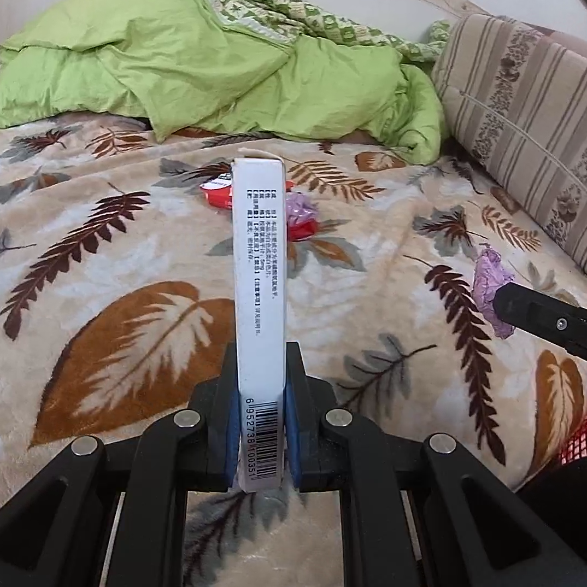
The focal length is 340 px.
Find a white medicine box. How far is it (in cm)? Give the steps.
Position in the image: (258, 295)
Opposite edges: (235, 324), (285, 324)
Apparent size = 285 - 235 = 50 px
Actual size ≈ 1.4 cm
Distance from the camera = focal length × actual size / apparent size = 340 × 1.4 / 50 = 9.5 cm
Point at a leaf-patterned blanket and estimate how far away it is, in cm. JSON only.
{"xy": [45, 295], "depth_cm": 23.0}
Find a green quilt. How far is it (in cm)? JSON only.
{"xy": [183, 65], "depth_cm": 52.3}
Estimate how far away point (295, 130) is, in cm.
64.4
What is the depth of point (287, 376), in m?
0.098
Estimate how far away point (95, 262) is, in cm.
27.3
